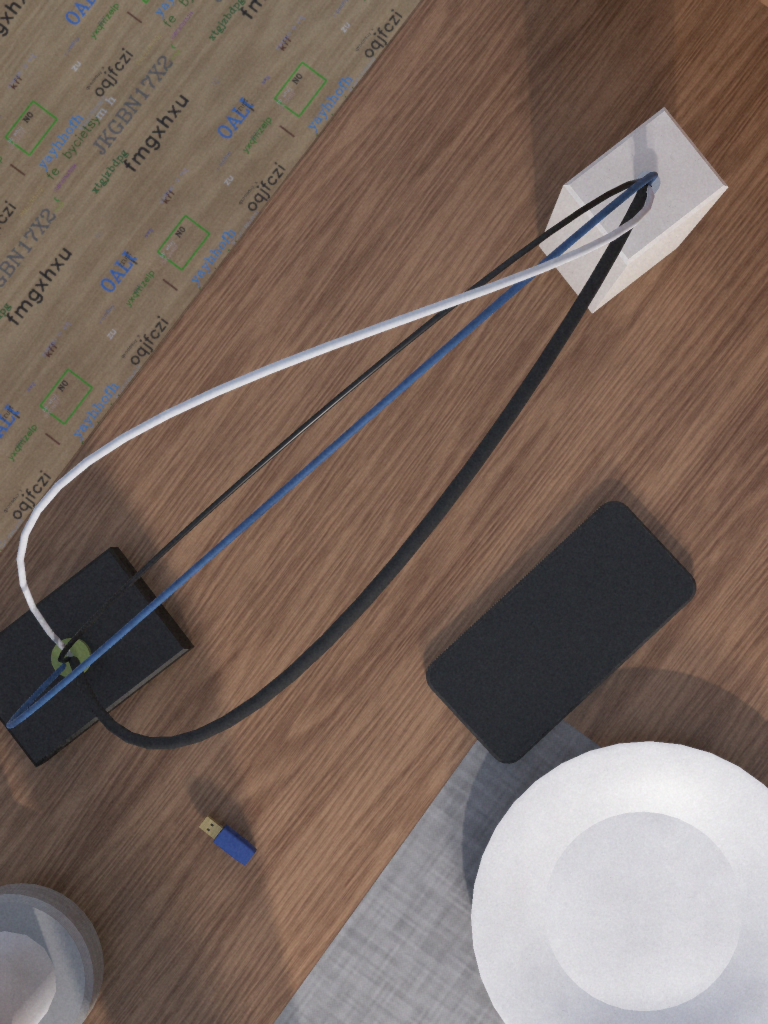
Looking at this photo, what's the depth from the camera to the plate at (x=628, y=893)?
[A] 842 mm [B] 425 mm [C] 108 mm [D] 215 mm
A
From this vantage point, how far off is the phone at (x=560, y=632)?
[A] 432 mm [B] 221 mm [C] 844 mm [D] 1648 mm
C
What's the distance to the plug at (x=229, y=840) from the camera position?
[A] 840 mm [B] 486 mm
A
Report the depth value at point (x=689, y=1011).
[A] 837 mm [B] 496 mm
A
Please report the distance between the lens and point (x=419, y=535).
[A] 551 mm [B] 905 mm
A
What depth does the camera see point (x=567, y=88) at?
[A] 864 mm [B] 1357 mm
A
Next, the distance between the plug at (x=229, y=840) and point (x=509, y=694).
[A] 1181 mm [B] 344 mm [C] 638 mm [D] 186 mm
D
